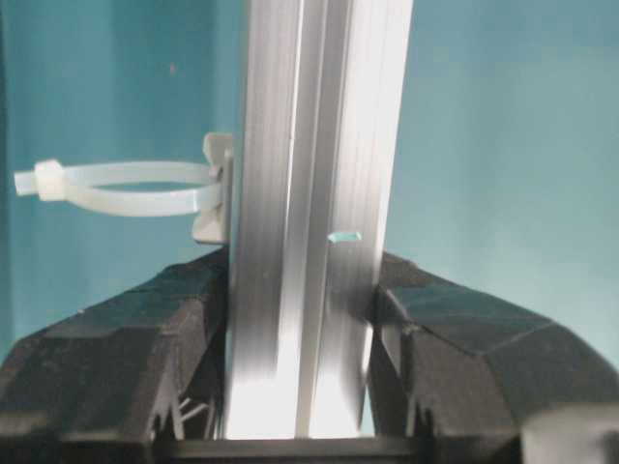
[request] From where the camera is, is point column 496, row 168 the more distant one compared to point column 241, row 218? Return JSON.
[reply] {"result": true}
[request] Work out how far point column 379, row 14 is from point column 441, row 22. Answer in m. Return JSON.
[reply] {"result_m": 0.205}
[request] How much farther into the scene does point column 482, row 241 lie than point column 379, row 14? Answer in m. Return JSON.
[reply] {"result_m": 0.221}
[request] Find the distance between point column 76, row 268 and the camera. Answer in m. Return JSON.
[reply] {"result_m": 0.334}
[request] Range to point column 541, row 295? Answer in m. Return JSON.
[reply] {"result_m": 0.338}
[request] How long would a straight line from point column 496, row 168 to point column 541, row 295 be? Answer in m. Return JSON.
[reply] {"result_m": 0.077}
[request] From point column 482, row 241, how far is point column 241, row 218? Answer in m. Return JSON.
[reply] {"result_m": 0.241}
[request] From the camera, how far is point column 441, row 22? Answer in m. Return JSON.
[reply] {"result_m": 0.295}
